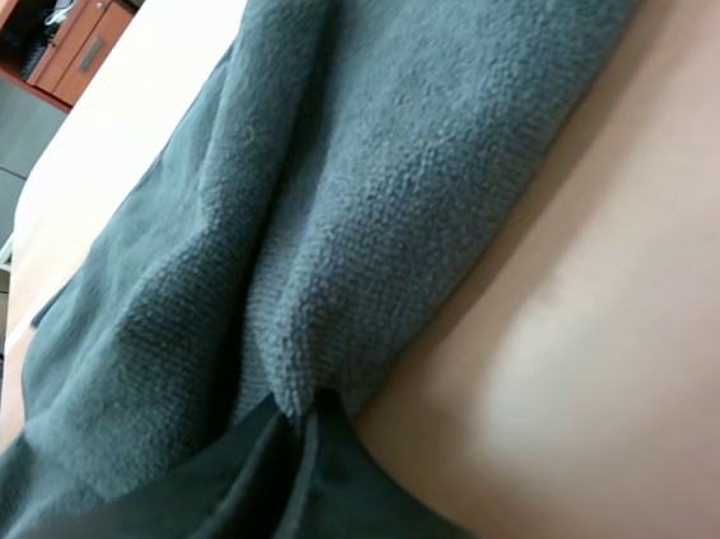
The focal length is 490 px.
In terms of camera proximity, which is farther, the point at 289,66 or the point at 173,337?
the point at 289,66

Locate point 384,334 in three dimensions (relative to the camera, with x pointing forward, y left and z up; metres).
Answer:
(0.119, -0.006, -0.016)

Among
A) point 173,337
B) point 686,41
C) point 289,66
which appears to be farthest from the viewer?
point 289,66

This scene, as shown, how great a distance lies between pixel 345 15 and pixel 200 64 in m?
0.167

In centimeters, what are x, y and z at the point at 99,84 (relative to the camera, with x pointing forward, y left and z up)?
(44.8, 23.7, 16.9)

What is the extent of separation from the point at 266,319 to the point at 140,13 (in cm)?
43.7

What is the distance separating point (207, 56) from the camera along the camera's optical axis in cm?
30.0

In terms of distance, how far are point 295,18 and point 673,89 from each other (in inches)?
4.34

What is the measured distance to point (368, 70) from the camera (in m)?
0.149

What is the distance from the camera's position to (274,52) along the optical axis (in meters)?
0.156

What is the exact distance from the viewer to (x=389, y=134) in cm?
12.5

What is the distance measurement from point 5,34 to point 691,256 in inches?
95.40

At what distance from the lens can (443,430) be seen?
4.45 inches

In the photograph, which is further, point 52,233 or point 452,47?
point 52,233

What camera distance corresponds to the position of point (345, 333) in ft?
0.385

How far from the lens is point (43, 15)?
183.6 cm

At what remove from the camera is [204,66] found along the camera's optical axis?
11.68 inches

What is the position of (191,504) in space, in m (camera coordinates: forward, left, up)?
(0.063, 0.022, -0.031)

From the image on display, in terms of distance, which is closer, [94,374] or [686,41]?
[686,41]

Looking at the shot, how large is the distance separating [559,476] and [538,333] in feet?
0.096

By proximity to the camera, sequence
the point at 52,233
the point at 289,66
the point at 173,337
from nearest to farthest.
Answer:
the point at 173,337 → the point at 289,66 → the point at 52,233

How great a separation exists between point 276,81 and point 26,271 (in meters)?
0.343

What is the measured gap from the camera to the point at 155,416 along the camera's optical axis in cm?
13.3
